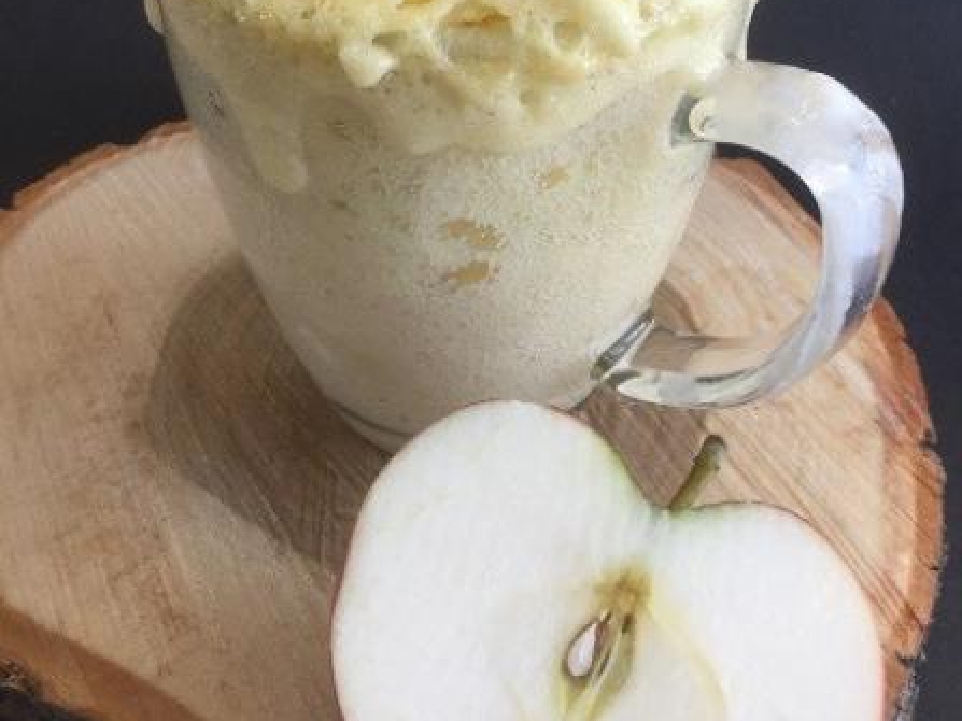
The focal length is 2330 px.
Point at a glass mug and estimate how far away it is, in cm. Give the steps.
Position in the image: (521, 235)
Opposite edges: (231, 216), (889, 255)
Apparent size = sqrt((889 - 231)**2 + (255 - 216)**2) = 659 px
True size ~ 9.5 cm
Distance = focal length * true size / apparent size = 2330 * 9.5 / 659 = 33.6 cm
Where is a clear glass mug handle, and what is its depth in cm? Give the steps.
Position in the image: (849, 237)
Opposite edges: (706, 405), (844, 91)
Apparent size = sqrt((844 - 706)**2 + (405 - 91)**2) = 343 px
True size ~ 4.8 cm
Distance = focal length * true size / apparent size = 2330 * 4.8 / 343 = 32.6 cm
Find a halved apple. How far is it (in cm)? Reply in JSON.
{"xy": [599, 666], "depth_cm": 32.1}
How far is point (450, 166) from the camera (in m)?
0.318
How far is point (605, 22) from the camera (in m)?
0.305
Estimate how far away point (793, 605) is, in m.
0.326
